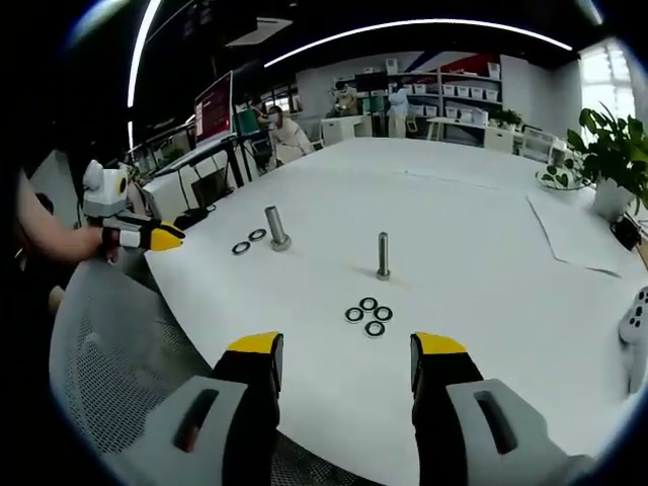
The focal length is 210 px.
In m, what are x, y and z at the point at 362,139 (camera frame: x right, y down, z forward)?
(0.141, -0.573, 1.086)

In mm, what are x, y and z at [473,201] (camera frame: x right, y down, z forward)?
(277, -83, 369)

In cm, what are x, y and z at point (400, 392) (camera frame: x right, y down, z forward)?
(5.1, 12.2, 13.8)

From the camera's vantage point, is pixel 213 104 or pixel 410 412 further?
pixel 213 104

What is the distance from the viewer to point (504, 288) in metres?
0.196

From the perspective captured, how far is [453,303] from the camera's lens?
200mm

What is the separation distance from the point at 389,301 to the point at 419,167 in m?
0.483

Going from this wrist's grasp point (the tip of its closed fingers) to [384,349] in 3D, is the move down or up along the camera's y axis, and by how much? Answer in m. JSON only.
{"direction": "down", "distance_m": 0.042}

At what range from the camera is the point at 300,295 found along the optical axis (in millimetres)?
245

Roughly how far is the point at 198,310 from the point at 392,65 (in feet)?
18.920

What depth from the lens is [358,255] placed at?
289 millimetres

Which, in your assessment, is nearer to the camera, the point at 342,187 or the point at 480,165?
the point at 342,187

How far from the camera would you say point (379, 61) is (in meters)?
3.757

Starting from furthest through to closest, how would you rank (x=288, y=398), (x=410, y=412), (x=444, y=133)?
(x=444, y=133) > (x=288, y=398) > (x=410, y=412)

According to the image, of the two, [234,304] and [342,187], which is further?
[342,187]

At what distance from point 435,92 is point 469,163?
457.0 cm

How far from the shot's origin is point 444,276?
0.764ft

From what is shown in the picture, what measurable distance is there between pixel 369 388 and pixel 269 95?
6.253 metres

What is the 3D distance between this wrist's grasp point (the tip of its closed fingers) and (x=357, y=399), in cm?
7.3

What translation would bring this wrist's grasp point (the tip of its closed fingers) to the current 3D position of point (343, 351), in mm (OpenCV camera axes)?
(-6, 45, 52)

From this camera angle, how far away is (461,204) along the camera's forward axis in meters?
0.368

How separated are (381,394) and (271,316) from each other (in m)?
0.143

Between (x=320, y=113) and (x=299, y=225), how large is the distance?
539.0 cm

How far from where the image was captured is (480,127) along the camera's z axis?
6.512 feet

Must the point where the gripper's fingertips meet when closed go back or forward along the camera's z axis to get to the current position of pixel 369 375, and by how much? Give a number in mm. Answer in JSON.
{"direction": "forward", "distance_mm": 29}

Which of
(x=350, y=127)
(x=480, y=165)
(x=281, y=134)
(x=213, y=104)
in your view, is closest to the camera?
(x=480, y=165)

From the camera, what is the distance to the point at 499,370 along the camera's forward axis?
125mm
